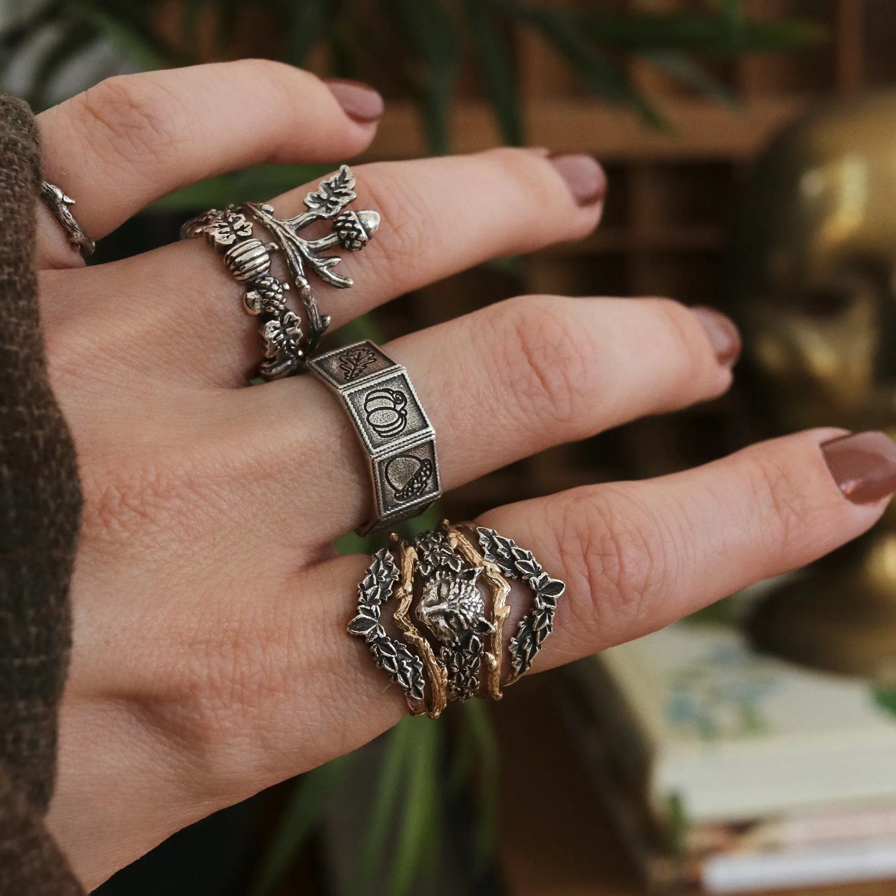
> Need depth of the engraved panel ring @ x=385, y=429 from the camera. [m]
0.141 m
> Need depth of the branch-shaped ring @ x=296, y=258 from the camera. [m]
0.147 m
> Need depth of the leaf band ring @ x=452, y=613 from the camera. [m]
0.136 m
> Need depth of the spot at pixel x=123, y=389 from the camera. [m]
0.142 m
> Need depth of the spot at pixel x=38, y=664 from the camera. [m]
0.125 m
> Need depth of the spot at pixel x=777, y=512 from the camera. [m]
0.146 m
